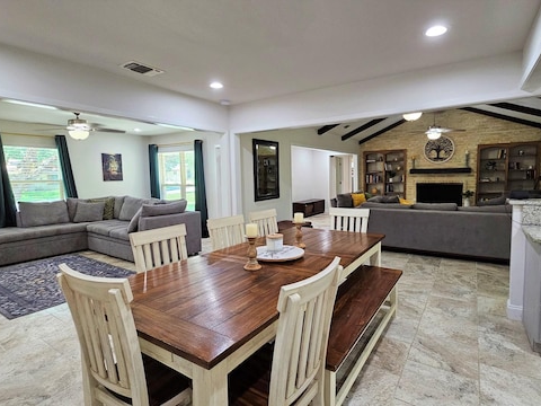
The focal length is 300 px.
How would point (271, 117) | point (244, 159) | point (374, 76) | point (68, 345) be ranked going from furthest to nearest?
point (244, 159) > point (271, 117) > point (374, 76) > point (68, 345)

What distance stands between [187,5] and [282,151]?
472cm

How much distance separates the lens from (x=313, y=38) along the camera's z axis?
8.92 feet

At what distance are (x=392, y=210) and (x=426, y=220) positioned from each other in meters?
0.53

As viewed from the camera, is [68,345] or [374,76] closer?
[68,345]

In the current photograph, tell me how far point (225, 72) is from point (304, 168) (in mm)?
6924

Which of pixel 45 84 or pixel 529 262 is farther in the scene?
pixel 45 84

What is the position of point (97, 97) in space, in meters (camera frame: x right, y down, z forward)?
(-1.96, -1.20, 3.48)

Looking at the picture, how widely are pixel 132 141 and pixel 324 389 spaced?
7.76 meters

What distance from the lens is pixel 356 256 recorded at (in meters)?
2.13

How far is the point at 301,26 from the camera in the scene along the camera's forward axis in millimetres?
2488

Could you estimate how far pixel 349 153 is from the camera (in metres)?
10.0

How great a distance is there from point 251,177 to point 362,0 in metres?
4.05

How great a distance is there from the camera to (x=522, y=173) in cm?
811

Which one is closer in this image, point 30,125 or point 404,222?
point 404,222

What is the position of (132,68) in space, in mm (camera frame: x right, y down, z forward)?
(-1546, -1514, 3427)

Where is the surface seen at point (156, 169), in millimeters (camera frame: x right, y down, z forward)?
(-2946, -861, 7870)

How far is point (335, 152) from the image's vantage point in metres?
9.54

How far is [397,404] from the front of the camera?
1.73 meters

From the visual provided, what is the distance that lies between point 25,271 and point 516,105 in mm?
9695

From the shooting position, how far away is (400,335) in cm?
247

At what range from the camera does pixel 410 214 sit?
4783 millimetres

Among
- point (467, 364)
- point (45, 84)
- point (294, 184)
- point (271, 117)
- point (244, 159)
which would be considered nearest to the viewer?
point (467, 364)
